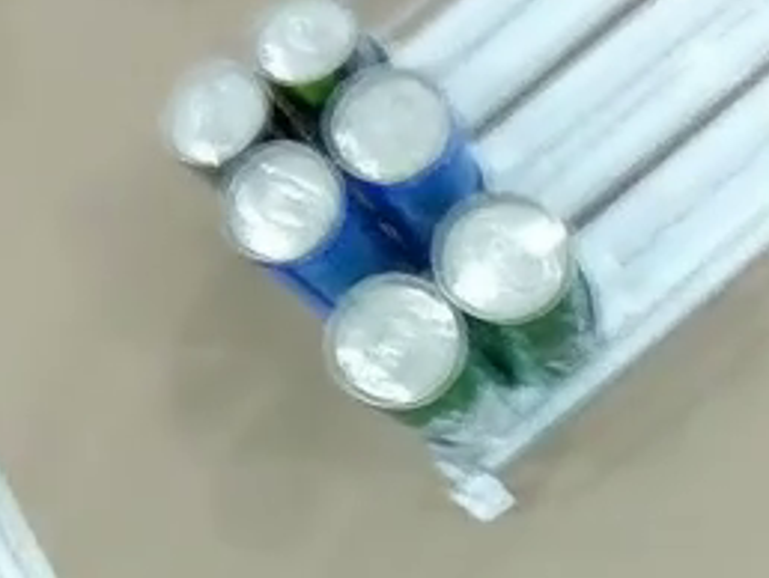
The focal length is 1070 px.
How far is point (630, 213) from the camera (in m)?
0.523
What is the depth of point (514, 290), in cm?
39.8
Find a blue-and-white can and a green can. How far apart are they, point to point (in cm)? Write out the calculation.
Blue-and-white can: pixel (293, 216), depth: about 43.1 cm
Green can: pixel (511, 275), depth: about 39.9 cm
Difference in the image plane: about 8.7 cm
Depth difference = 43.1 - 39.9 = 3.2 cm
Distance = sqrt(difference in the image plane^2 + depth difference^2) = sqrt(8.7^2 + 3.2^2) = 9.3 cm
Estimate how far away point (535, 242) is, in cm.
39.8
